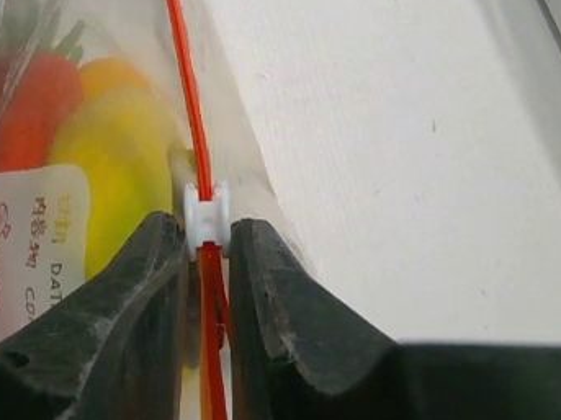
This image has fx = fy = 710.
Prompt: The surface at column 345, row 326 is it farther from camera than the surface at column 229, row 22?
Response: No.

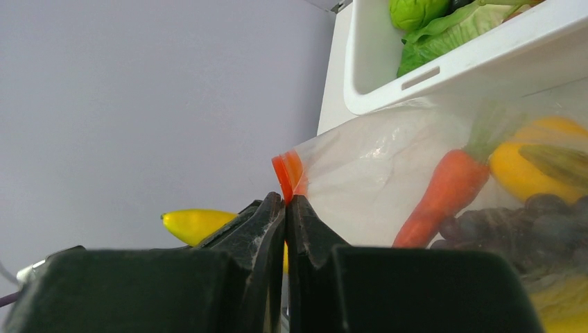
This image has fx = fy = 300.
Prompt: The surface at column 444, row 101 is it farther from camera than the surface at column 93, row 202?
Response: No.

